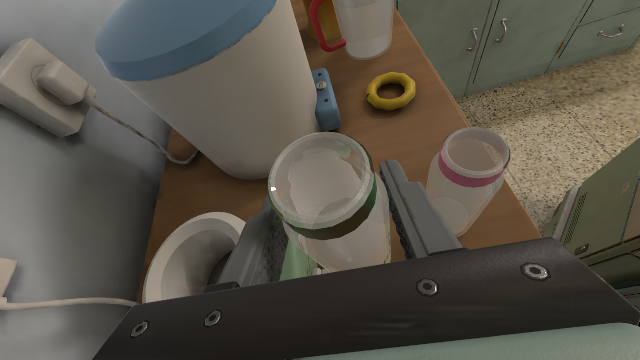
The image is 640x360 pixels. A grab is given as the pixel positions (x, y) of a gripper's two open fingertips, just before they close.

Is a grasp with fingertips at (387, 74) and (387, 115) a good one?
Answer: Yes

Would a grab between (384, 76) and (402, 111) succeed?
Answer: Yes

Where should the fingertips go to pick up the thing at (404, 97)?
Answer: [[361, 97], [421, 91]]

